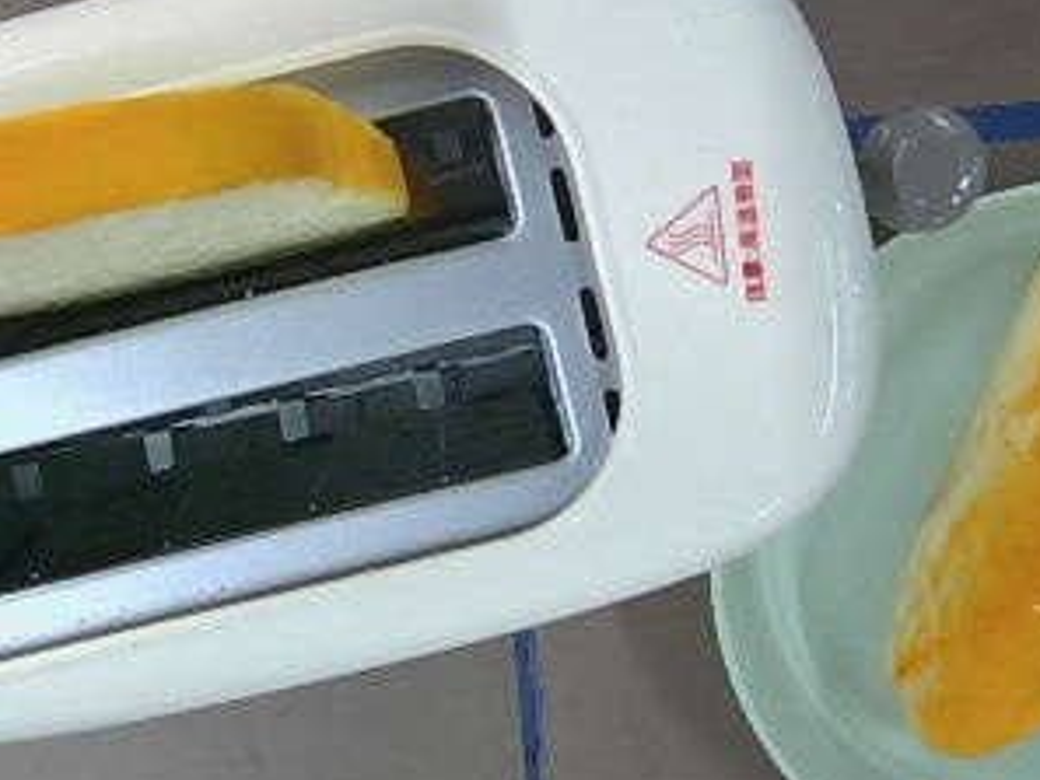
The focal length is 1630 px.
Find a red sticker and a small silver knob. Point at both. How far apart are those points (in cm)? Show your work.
Red sticker: at (691, 243), depth ≈ 28.5 cm
Small silver knob: at (919, 162), depth ≈ 30.7 cm
Gap in the image plane ≈ 4.8 cm
Depth gap = 30.7 - 28.5 = 2.2 cm
Total distance = √(gap in the image plane² + depth gap²) = √(4.8² + 2.2²) = 5.3 cm
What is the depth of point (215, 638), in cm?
29.4
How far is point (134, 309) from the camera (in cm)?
29.4
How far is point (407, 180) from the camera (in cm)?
29.9
